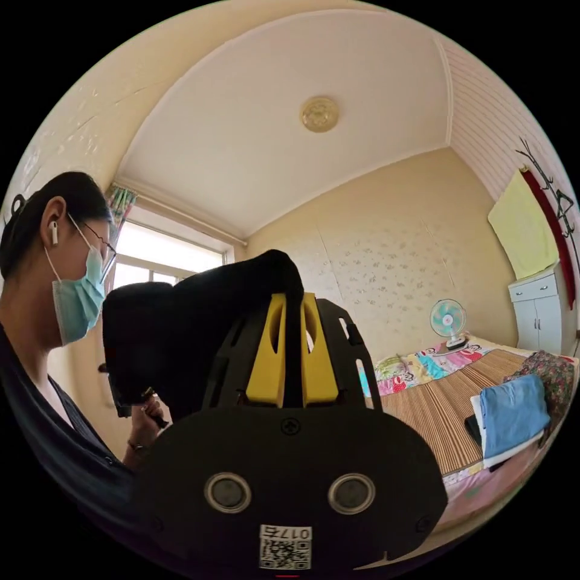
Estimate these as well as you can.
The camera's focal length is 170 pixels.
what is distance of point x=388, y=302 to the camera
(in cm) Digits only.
171
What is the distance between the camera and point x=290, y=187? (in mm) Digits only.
2122
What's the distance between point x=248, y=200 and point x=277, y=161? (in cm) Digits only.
76
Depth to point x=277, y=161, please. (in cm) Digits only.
169
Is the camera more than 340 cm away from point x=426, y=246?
no
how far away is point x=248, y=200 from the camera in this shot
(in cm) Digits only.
223
